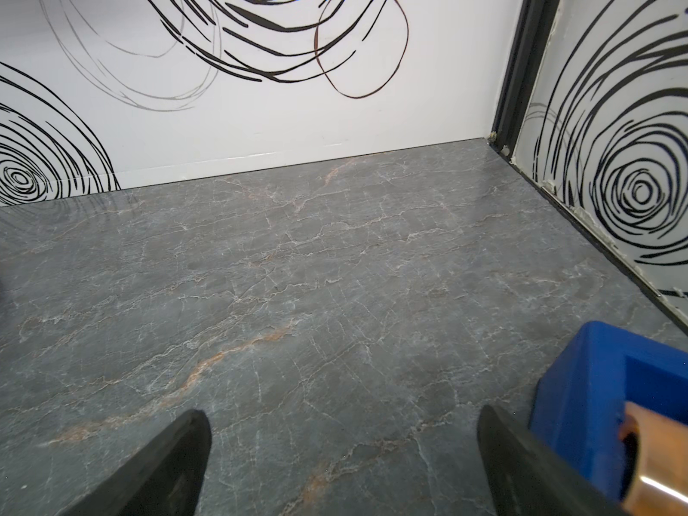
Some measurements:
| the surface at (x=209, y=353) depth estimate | 22.4 cm |
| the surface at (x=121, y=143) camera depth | 43.6 cm |
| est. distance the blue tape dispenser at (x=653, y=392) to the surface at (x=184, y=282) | 33.0 cm |
